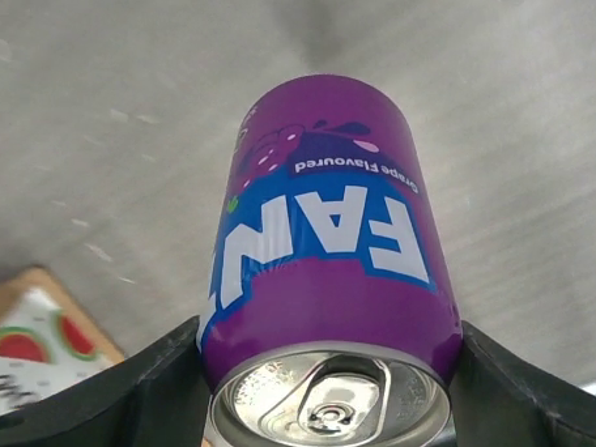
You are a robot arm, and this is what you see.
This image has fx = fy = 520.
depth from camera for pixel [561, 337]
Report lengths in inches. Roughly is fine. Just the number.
14
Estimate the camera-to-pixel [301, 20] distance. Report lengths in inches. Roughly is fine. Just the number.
11
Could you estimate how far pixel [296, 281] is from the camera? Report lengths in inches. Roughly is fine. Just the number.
4
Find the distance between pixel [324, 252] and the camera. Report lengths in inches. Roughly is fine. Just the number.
4
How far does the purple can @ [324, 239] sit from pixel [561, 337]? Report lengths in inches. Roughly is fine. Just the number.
12
